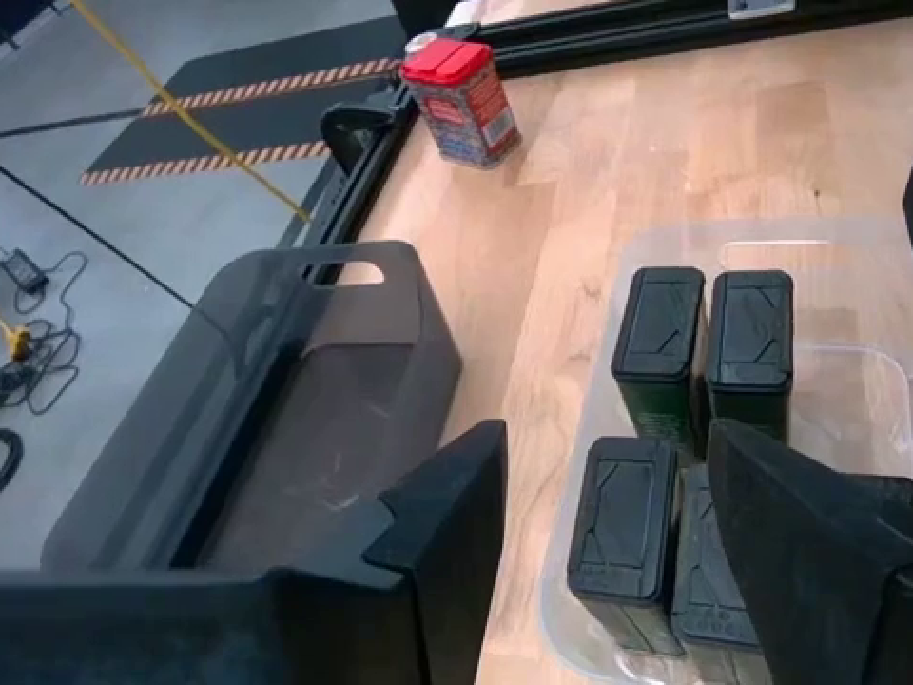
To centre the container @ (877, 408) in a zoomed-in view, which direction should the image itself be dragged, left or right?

left

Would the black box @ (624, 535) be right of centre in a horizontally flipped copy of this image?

no

